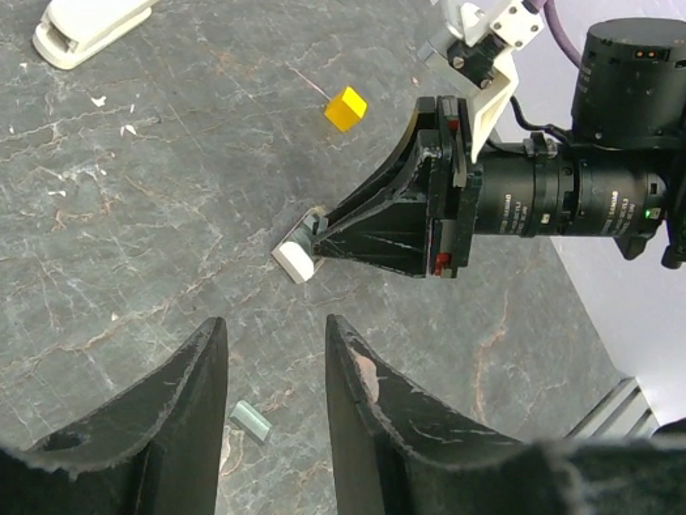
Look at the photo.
depth diff the point at x=681, y=390 - the point at x=289, y=166: 30 cm
the point at x=26, y=309 vs the point at x=246, y=424 farther: the point at x=246, y=424
the point at x=226, y=79 range from camera: 44 cm
range to the point at x=161, y=158: 35 cm
camera depth of the point at x=177, y=225: 34 cm
real distance the point at x=246, y=424 to the point at x=681, y=390: 64 cm
